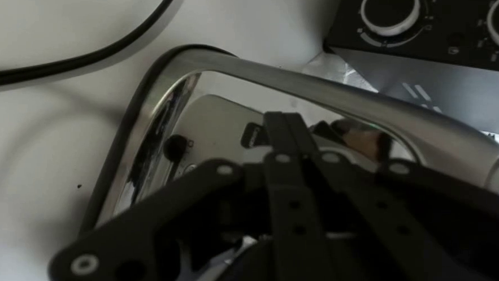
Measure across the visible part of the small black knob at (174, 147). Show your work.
True size ≈ 1.3 cm
Edges: (168, 159), (181, 135)
Apparent size = √((181 − 168)² + (159 − 135)²) = 27 px
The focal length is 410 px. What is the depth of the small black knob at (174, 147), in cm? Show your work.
Depth = focal length × true size / apparent size = 410 × 1.3 / 27 = 19.7 cm
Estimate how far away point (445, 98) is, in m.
0.39
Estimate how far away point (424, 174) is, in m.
0.12
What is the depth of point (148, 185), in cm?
20.1
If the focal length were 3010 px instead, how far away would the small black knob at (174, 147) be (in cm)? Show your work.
Depth = focal length × true size / apparent size = 3010 × 1.3 / 27 = 144.9 cm
